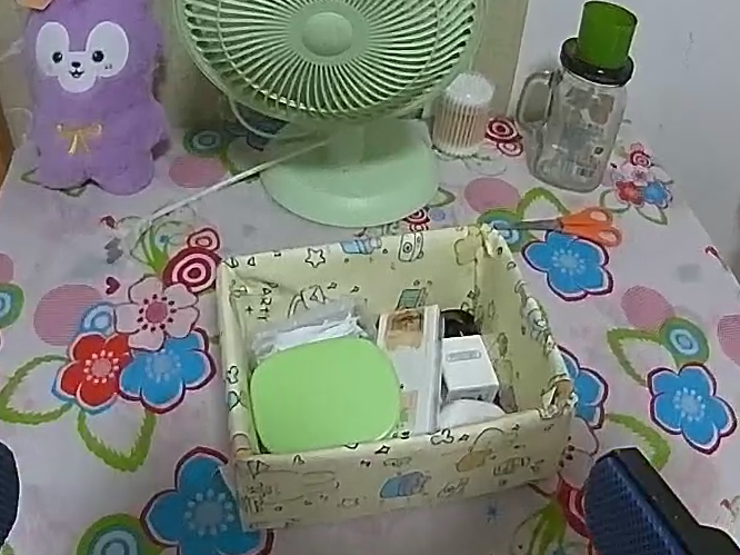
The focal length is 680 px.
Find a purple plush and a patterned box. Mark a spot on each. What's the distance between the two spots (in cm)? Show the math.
Purple plush: pixel (96, 40), depth ≈ 57.3 cm
Patterned box: pixel (447, 266), depth ≈ 47.5 cm
Offset in the image plane ≈ 34.8 cm
Depth offset = 57.3 − 47.5 = 9.8 cm
Total distance = √(offset in the image plane² + depth offset²) = √(34.8² + 9.8²) = 36.2 cm
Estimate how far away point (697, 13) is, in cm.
67.3
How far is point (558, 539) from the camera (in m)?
0.397
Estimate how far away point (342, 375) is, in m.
0.419
